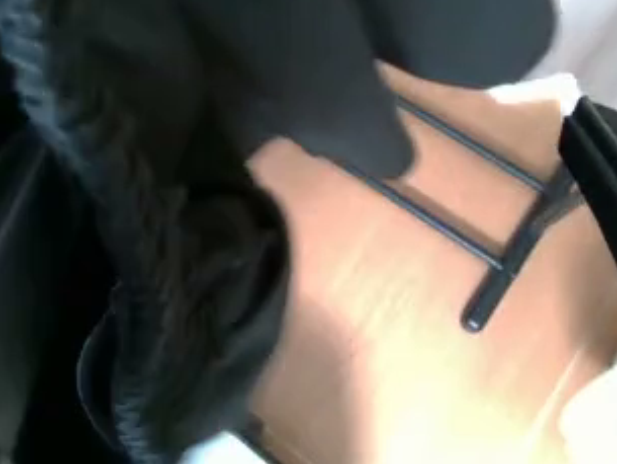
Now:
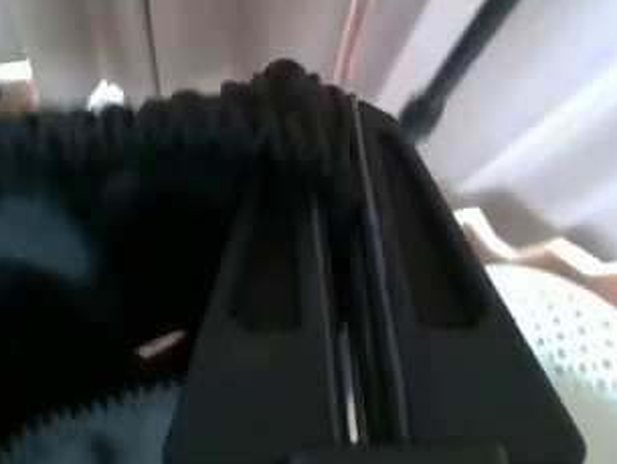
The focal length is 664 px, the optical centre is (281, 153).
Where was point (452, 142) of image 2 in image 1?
out of view
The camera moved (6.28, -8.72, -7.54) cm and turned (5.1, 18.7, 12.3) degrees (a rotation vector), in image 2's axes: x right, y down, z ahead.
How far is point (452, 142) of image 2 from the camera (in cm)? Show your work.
In image 1: out of view, so can't triangulate
Estimated depth ≈ 110.5 cm
